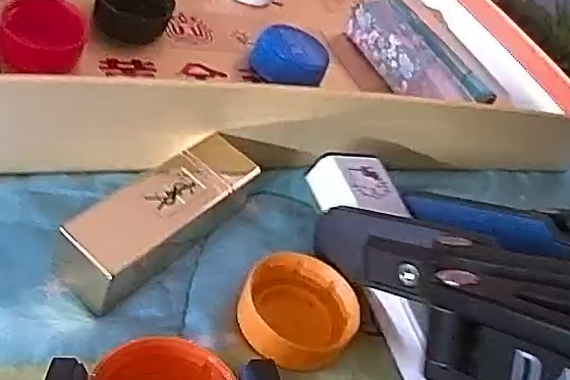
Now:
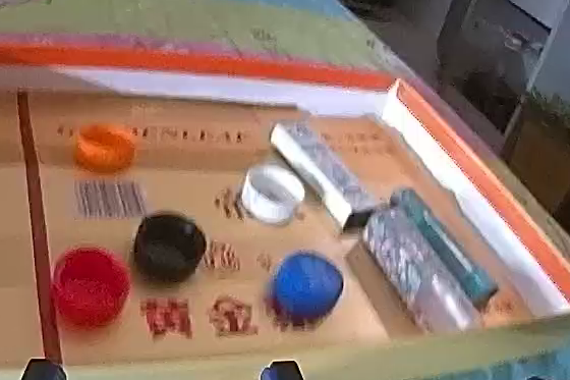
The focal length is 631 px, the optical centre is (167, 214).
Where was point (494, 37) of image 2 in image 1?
out of view
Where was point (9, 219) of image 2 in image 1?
out of view
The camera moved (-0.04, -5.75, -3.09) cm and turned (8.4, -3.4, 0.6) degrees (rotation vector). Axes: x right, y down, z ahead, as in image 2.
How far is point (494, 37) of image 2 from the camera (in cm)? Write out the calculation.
Same point in image 1: out of view, so can't triangulate
Estimated depth ≈ 158.0 cm
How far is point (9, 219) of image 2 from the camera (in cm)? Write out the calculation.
Same point in image 1: out of view, so can't triangulate
Estimated depth ≈ 26.9 cm
